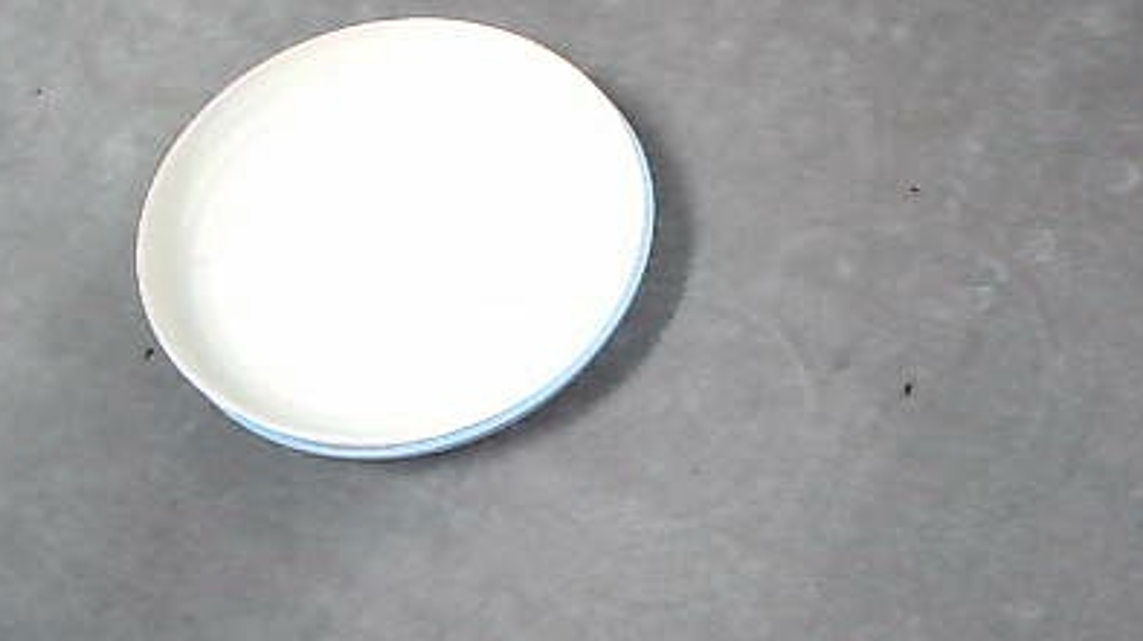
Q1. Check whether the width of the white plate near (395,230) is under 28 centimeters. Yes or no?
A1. yes

